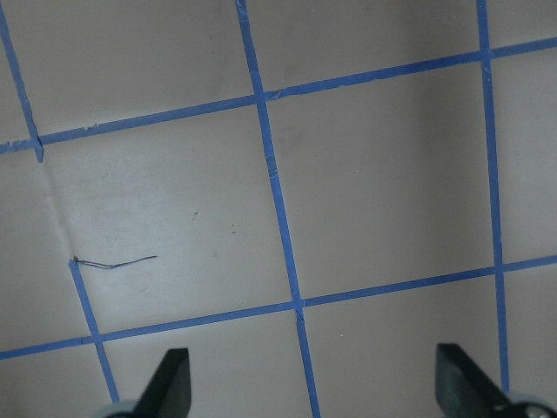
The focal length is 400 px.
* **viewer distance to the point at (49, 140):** 438 mm.
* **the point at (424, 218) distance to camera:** 461 mm.
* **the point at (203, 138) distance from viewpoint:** 439 mm.
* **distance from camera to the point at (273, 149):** 442 mm.
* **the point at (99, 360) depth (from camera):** 500 mm.
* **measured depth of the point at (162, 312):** 485 mm.
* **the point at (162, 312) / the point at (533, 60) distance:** 498 mm.
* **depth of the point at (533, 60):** 423 mm.
